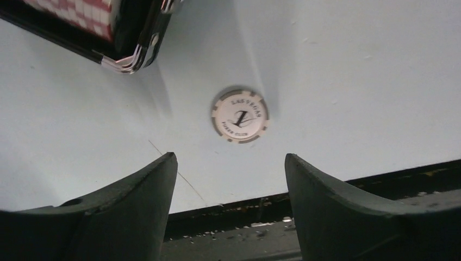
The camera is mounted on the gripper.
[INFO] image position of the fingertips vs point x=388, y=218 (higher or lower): higher
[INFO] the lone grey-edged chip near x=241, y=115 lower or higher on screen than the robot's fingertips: higher
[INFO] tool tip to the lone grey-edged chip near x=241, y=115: 1.3 in
